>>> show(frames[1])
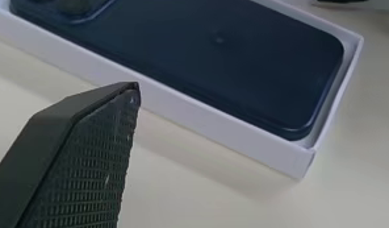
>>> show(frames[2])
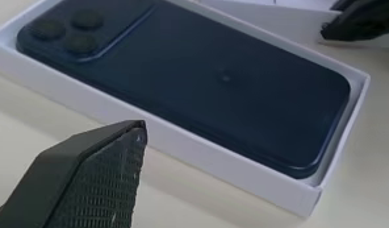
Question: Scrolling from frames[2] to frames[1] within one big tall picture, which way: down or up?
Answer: down

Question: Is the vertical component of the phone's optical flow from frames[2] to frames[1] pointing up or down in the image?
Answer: up

